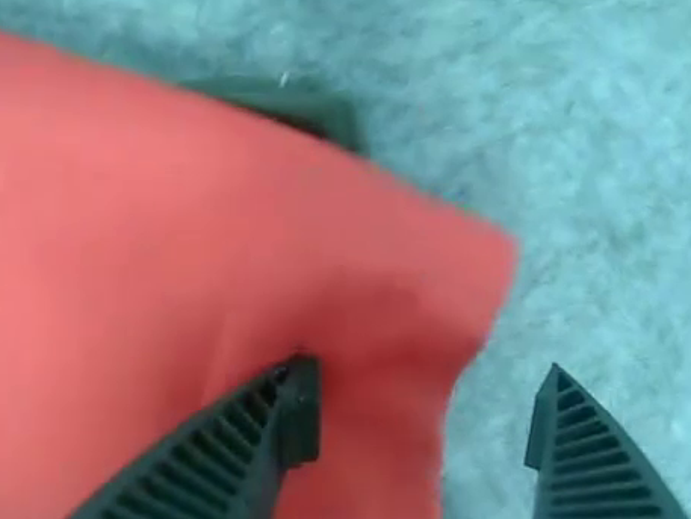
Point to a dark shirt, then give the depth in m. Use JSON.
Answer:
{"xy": [303, 118], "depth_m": 0.167}

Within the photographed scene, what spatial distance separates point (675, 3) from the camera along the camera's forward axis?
197 mm

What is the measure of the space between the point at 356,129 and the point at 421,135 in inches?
0.70

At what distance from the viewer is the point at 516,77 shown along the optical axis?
18.3cm

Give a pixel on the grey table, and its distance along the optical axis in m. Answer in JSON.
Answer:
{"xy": [649, 159], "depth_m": 0.187}

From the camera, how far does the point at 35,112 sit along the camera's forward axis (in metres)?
0.134

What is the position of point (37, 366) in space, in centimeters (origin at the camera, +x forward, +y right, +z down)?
(13.0, -5.8, 2.0)

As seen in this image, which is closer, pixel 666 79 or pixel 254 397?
pixel 254 397

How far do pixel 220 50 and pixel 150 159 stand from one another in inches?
1.74

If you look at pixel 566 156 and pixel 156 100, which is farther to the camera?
pixel 566 156

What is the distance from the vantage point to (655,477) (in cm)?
9.6

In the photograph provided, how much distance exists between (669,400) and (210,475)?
5.10 inches

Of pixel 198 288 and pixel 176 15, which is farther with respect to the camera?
pixel 176 15

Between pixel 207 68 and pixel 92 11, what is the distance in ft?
0.097

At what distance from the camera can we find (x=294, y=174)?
14.2 cm

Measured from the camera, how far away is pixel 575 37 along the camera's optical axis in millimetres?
189

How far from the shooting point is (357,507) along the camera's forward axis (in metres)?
0.139

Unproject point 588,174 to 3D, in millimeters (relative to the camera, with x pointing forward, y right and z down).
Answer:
(182, 65, -23)

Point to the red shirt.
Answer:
[91, 250]

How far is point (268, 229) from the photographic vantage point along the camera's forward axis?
0.463 ft
